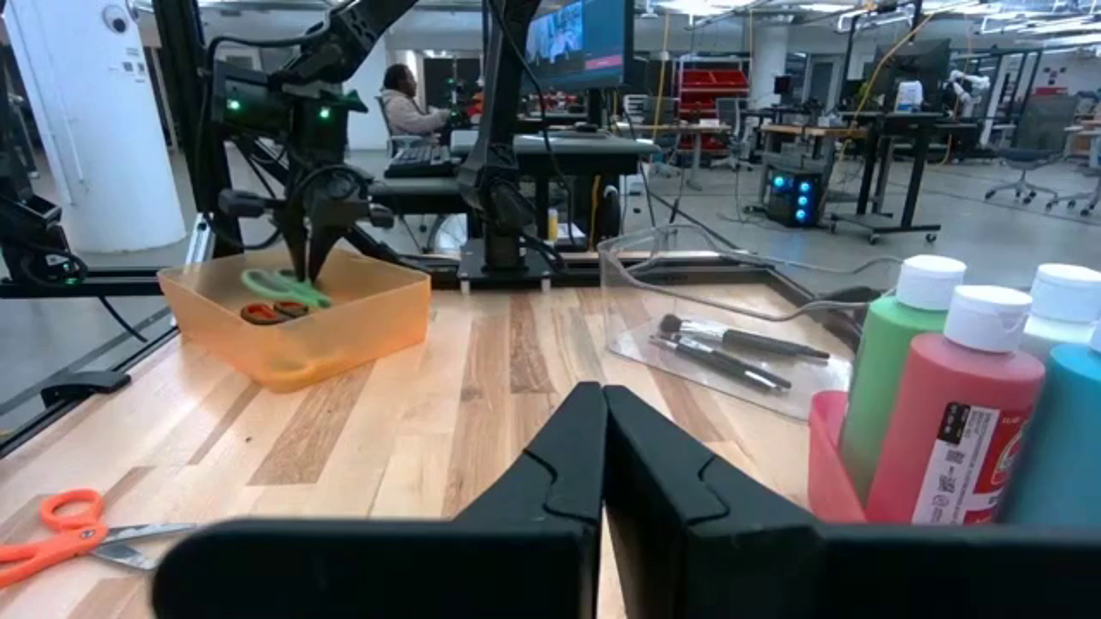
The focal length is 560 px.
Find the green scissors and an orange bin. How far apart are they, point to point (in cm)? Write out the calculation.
Green scissors: pixel (272, 284), depth ≈ 65.1 cm
Orange bin: pixel (293, 353), depth ≈ 47.6 cm
Difference across the image ≈ 12.5 cm
Depth difference = 65.1 − 47.6 = 17.5 cm
Distance = √(difference across the image² + depth difference²) = √(12.5² + 17.5²) = 21.5 cm
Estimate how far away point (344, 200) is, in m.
0.579
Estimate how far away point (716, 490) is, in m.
0.065
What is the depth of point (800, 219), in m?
4.326
